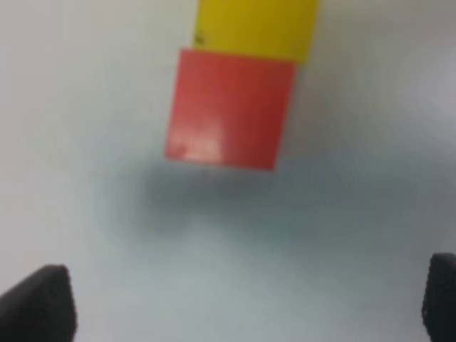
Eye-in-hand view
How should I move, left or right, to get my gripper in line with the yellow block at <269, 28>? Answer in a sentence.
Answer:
To bring the tool in line with the yellow block at <269, 28>, nudge it right.
